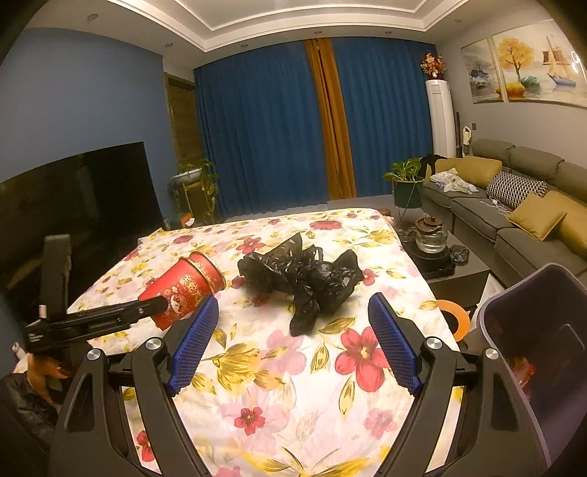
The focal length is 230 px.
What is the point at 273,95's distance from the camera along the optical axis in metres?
2.606

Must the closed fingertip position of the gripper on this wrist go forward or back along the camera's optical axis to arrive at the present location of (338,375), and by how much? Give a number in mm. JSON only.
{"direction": "forward", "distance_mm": 65}

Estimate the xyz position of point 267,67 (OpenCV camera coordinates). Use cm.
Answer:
(-34.1, -236.7, 243.2)

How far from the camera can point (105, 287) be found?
1.404ft

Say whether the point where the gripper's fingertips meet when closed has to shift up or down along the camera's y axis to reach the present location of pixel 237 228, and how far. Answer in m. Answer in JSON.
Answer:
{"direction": "up", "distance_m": 0.072}

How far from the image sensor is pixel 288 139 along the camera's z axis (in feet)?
9.338

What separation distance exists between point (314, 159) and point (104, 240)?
102.84 inches

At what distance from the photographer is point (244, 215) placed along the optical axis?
3272 mm

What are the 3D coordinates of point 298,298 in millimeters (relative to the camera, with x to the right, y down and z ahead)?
(7, 74, 280)

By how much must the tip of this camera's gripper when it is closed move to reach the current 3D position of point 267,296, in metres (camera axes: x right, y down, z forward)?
(-0.039, 0.048, 0.205)

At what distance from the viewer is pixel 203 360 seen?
0.755ft

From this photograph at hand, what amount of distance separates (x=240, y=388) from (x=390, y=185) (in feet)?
10.532

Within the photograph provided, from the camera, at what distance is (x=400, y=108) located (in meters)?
2.466

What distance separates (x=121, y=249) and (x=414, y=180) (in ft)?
6.210

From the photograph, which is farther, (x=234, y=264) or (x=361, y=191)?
(x=361, y=191)

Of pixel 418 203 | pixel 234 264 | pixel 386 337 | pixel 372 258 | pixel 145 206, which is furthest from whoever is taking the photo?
pixel 145 206

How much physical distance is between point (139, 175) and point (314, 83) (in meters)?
2.420

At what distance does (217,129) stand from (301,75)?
1401 mm

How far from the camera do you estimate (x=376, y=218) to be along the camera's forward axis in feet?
1.778

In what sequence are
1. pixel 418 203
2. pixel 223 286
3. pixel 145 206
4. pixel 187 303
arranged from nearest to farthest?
pixel 187 303 → pixel 223 286 → pixel 418 203 → pixel 145 206

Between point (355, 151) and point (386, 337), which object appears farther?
point (355, 151)

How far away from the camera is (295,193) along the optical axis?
3127 mm

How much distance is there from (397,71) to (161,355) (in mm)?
3555

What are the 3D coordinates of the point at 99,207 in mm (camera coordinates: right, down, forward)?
(-1205, -205, 1028)

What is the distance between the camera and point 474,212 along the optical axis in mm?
1282

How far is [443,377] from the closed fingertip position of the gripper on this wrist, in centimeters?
9.2

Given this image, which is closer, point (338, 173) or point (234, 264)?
point (234, 264)
